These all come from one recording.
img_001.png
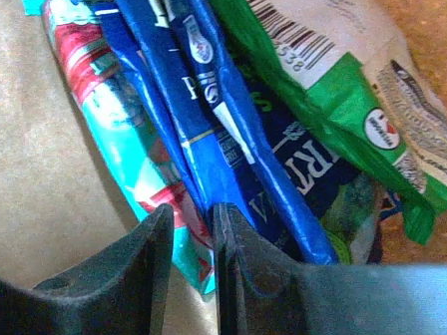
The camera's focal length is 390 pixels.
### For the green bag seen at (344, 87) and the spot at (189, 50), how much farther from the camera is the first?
32 mm

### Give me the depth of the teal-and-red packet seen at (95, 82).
160 mm

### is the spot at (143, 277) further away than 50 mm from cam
Yep

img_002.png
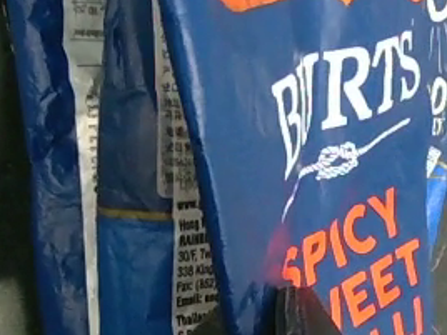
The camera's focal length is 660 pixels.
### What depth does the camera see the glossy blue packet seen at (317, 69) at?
137 mm

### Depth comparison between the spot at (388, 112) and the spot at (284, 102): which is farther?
The spot at (388, 112)

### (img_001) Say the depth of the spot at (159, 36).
146 mm

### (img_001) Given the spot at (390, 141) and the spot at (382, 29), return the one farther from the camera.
The spot at (382, 29)

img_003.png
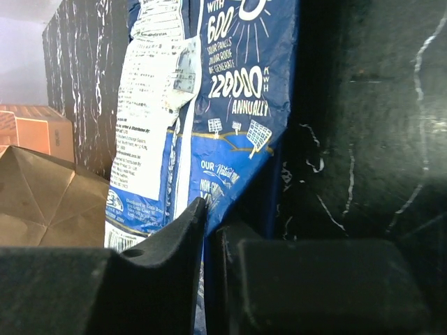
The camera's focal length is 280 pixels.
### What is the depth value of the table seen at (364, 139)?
100 mm

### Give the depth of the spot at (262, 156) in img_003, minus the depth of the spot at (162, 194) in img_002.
-23 mm

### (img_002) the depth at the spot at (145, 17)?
127 mm

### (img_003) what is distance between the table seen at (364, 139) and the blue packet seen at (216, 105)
67 mm

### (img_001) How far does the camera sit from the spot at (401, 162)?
179 mm

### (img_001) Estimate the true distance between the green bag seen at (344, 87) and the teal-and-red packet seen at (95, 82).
109 mm

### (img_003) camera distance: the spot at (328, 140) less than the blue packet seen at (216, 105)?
Yep

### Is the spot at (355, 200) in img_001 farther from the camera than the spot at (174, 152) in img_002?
Yep

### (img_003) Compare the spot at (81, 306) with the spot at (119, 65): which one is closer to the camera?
The spot at (81, 306)

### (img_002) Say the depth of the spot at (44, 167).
146 mm

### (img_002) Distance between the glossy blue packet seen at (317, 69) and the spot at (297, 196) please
27 mm

